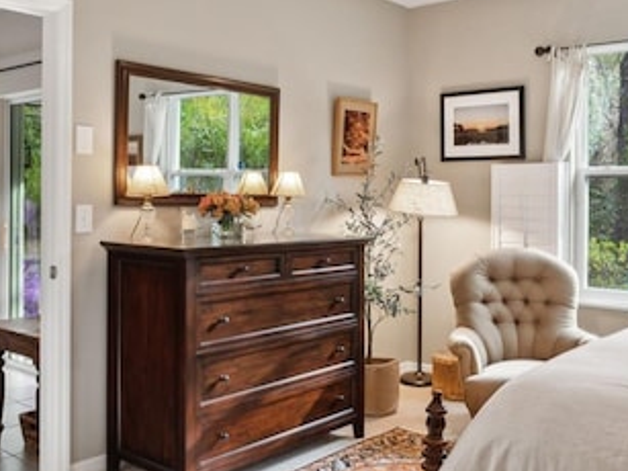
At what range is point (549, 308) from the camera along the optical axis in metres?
3.89

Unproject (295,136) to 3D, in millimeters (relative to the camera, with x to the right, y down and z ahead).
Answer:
(-106, -608, 4412)

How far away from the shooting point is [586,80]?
175 inches

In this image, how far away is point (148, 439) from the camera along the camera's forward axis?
3319 mm

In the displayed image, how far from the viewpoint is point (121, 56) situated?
3494mm

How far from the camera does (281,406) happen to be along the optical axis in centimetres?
351

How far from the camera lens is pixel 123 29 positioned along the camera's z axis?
11.5 ft

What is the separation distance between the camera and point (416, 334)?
5287 mm

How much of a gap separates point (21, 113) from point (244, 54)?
2.43m

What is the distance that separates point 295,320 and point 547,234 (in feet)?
6.14

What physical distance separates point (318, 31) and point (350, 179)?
98 cm

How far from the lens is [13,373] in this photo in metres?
5.45

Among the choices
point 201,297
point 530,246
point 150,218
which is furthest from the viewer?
point 530,246

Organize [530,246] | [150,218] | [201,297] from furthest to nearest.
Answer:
[530,246] → [150,218] → [201,297]

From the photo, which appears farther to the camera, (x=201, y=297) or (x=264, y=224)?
(x=264, y=224)

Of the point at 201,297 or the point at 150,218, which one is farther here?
the point at 150,218

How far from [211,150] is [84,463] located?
64.9 inches

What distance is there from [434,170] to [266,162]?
4.92 feet

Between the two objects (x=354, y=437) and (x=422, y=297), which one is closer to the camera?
(x=354, y=437)

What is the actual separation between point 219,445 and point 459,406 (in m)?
1.76

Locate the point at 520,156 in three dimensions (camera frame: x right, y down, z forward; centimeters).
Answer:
(137, -52, 470)

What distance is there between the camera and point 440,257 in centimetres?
515

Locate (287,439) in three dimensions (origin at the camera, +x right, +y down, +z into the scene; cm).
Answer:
(-12, 97, 353)
